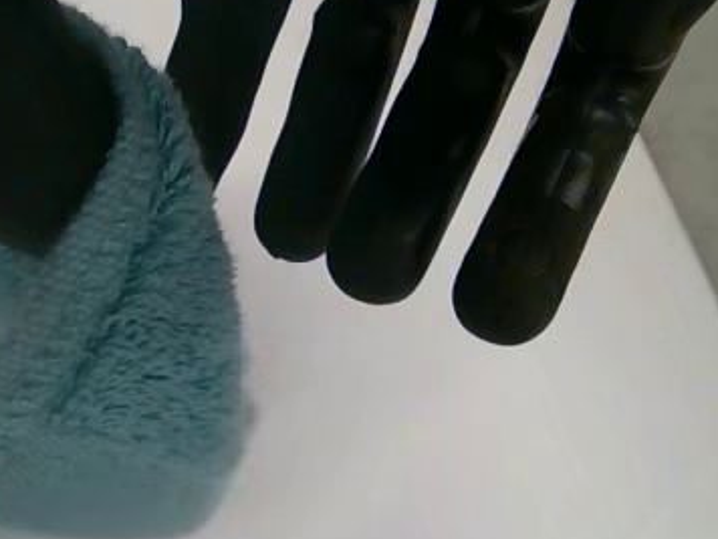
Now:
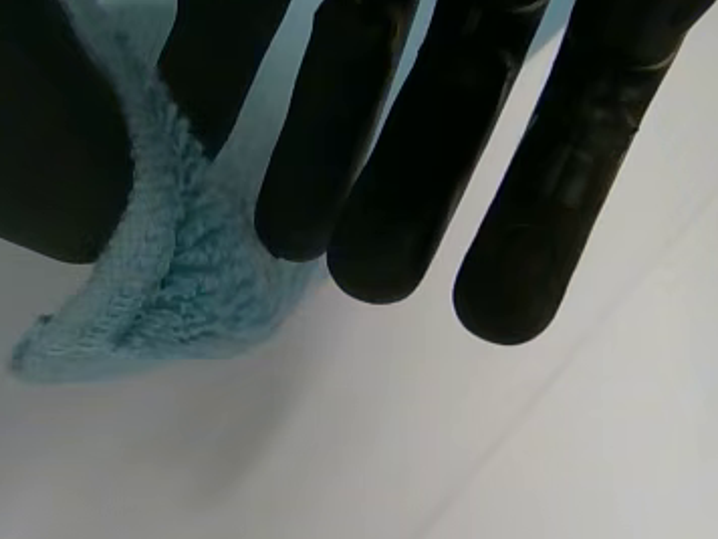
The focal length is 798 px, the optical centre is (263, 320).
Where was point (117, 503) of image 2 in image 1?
out of view
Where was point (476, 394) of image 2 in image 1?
out of view
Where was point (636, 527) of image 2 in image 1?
out of view
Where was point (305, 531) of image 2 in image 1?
out of view
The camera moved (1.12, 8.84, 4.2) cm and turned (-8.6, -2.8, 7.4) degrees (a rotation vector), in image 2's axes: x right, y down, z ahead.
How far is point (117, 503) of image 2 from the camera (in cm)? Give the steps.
Match in image 1: out of view, so can't triangulate
Estimated depth ≈ 22.3 cm
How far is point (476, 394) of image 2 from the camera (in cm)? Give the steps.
Match in image 1: out of view, so can't triangulate
Estimated depth ≈ 29.8 cm
